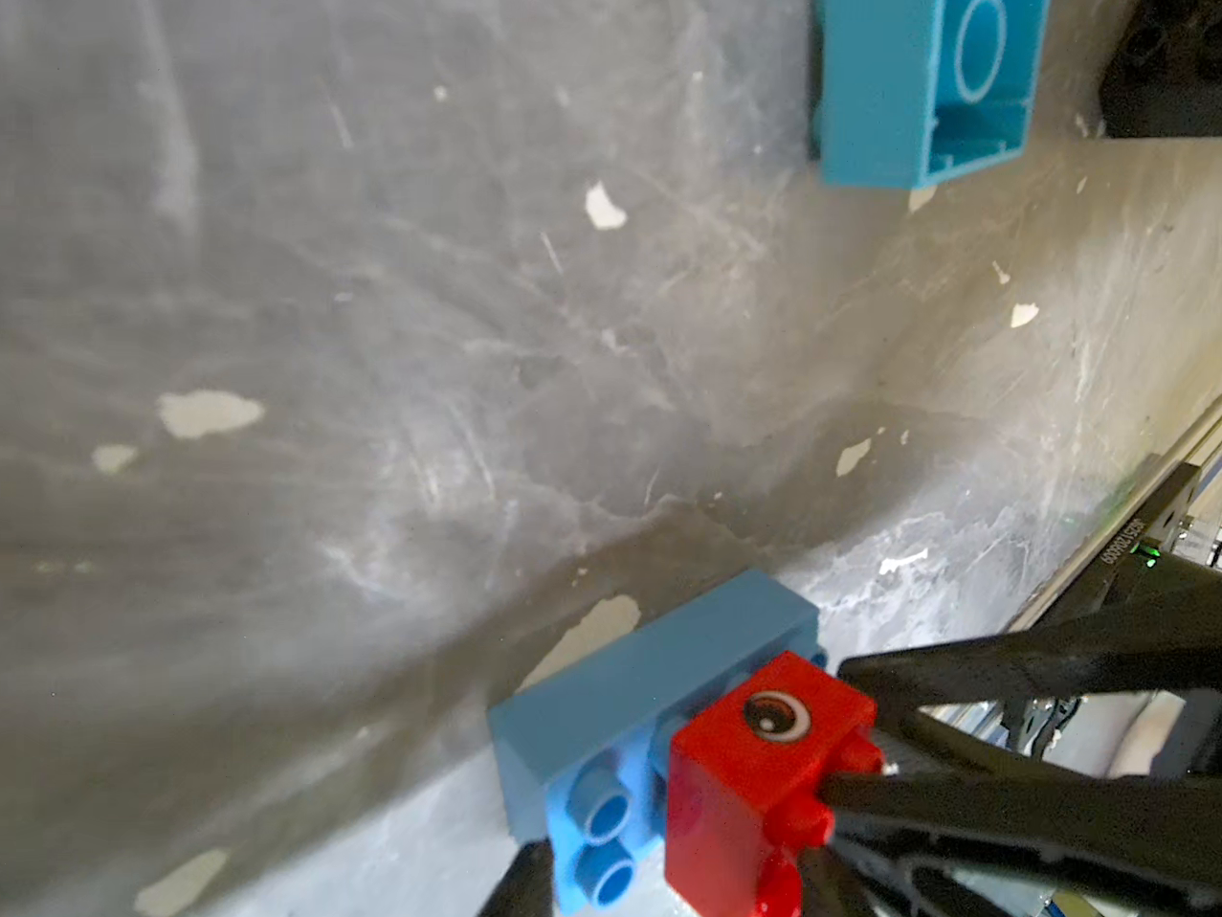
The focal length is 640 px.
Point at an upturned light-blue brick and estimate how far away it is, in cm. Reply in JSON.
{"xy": [922, 70], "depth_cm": 9.0}
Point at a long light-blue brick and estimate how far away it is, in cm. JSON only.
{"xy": [634, 696], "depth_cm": 10.9}
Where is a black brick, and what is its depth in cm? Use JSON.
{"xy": [1183, 49], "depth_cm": 16.0}
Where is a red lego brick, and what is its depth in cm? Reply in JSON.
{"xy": [755, 806], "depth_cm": 9.4}
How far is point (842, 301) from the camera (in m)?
0.130
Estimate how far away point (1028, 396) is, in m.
0.207
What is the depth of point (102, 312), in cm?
6.1
